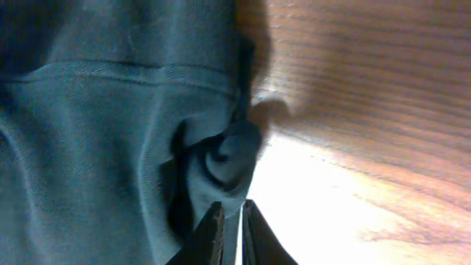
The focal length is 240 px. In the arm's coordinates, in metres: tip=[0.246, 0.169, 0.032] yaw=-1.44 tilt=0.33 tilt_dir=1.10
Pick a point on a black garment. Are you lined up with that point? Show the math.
Black garment: at (129, 139)
Where the gripper would land: (250, 184)
Gap right in the picture ~ -0.066 m
Gap up in the picture ~ 0.021 m
Picture right, in the arm's axes = (cos(yaw), sin(yaw)) = (cos(-1.44), sin(-1.44)) = (0.130, -0.991)
Picture up, in the arm's axes = (-sin(yaw), cos(yaw)) = (0.991, 0.130)
Move = gap right * picture right + gap up * picture up = -0.066 * (0.130, -0.991) + 0.021 * (0.991, 0.130) = (0.012, 0.068) m
Goal = tip + move = (0.246, 0.169) + (0.012, 0.068) = (0.258, 0.237) m
Length of the move = sqrt(0.012**2 + 0.068**2) = 0.069 m
Lined up (within 0.02 m)? 0.069 >= 0.02, so no
